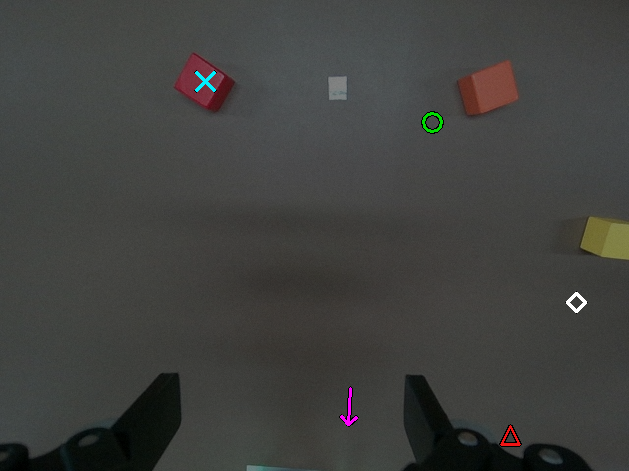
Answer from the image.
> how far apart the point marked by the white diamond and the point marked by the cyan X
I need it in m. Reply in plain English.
The point marked by the white diamond and the point marked by the cyan X are 0.624 m apart.
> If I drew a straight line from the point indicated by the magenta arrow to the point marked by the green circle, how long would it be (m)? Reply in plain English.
Measured point to point, the point indicated by the magenta arrow and the point marked by the green circle are 0.505 m apart.
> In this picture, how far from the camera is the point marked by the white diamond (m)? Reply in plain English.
Along the camera's viewing axis, the point marked by the white diamond is 0.586 m out.
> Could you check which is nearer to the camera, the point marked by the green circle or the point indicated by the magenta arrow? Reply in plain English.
In this photo, of the point marked by the green circle and the point indicated by the magenta arrow, the one closer to the camera is the point marked by the green circle.
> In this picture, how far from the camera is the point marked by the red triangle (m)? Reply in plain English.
The z-distance from the camera to the point marked by the red triangle is 0.650 m.
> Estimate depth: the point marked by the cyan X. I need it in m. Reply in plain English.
Looking through the camera, the point marked by the cyan X is about 0.464 m away.
